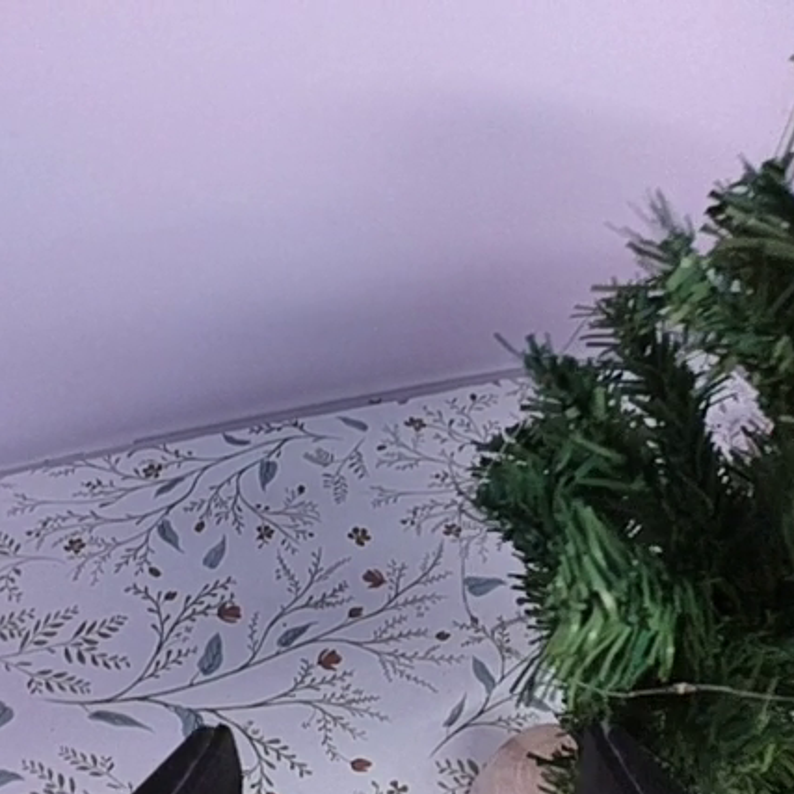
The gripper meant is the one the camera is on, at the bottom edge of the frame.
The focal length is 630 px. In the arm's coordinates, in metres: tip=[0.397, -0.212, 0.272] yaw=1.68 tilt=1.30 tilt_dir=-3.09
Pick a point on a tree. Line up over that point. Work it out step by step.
Tree: pixel (778, 605)
Where the gripper would land: below the image
Offset right in the image: about 0.097 m
Offset up in the image: about 0.042 m
Image right, in the arm's axes = (cos(yaw), sin(yaw)) = (cos(1.68), sin(1.68)) = (-0.109, 0.994)
Image up, in the arm's axes = (-sin(yaw), cos(yaw)) = (-0.994, -0.109)
Move = offset right * image right + offset up * image up = 0.097 * (-0.109, 0.994) + 0.042 * (-0.994, -0.109) = (-0.052, 0.092) m
New position = tip + move = (0.397, -0.212) + (-0.052, 0.092) = (0.345, -0.120) m
Distance to move = sqrt((-0.052)^2 + 0.092^2) = 0.106 m
Already lined up (within 0.02 m)? 0.106 >= 0.02, so no
